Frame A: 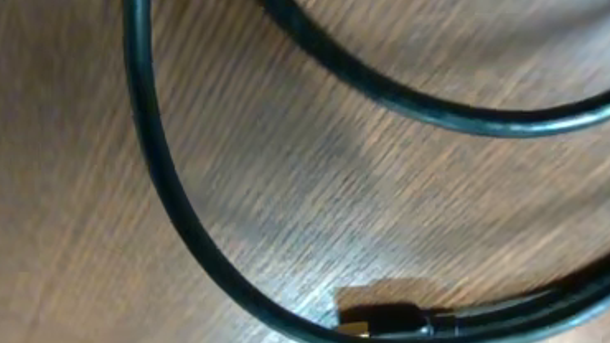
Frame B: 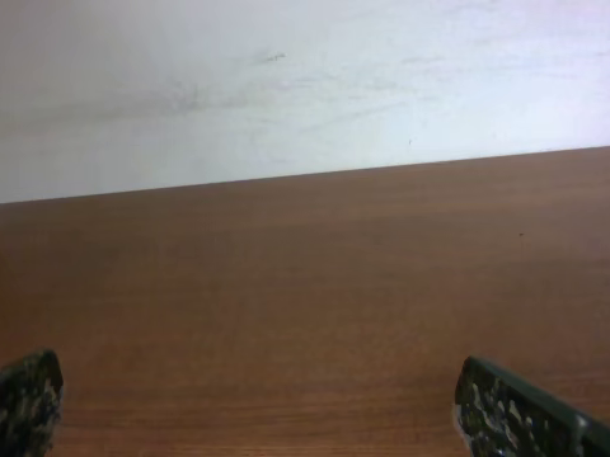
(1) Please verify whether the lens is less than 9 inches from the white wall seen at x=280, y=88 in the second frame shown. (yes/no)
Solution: no
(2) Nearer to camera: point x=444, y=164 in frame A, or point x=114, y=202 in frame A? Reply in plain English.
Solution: Between point x=114, y=202 in frame A and point x=444, y=164 in frame A, the nearer to the camera turns out to be point x=444, y=164 in frame A.
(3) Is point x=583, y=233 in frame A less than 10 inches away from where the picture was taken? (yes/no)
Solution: yes
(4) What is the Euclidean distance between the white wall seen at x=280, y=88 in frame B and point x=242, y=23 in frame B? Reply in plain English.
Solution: Measured in 3D, the distance from the white wall seen at x=280, y=88 in frame B to point x=242, y=23 in frame B is 3.7 inches.
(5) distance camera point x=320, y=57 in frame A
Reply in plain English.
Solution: Point x=320, y=57 in frame A appears at a camera distance of 4.9 inches.
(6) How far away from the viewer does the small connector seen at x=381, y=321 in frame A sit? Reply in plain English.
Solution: By my estimate, the small connector seen at x=381, y=321 in frame A is 6.9 inches from the camera.
